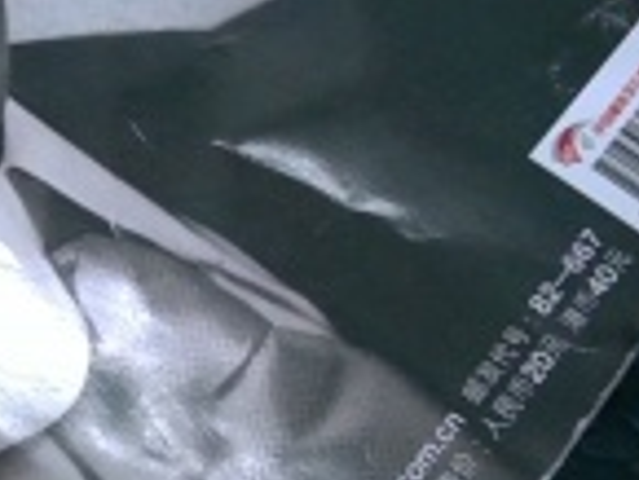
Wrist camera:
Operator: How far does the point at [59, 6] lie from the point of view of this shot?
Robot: around 11.9cm
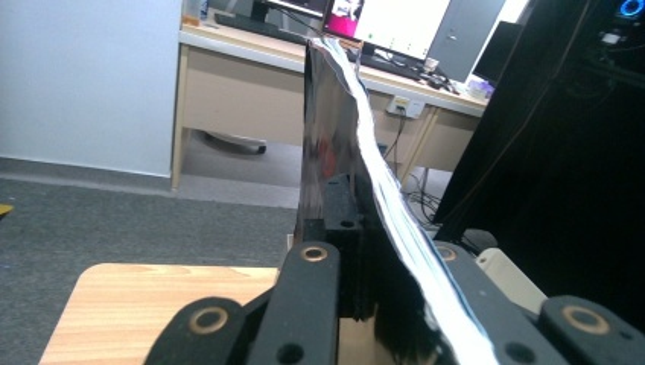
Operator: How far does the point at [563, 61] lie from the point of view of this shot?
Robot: around 125.8cm
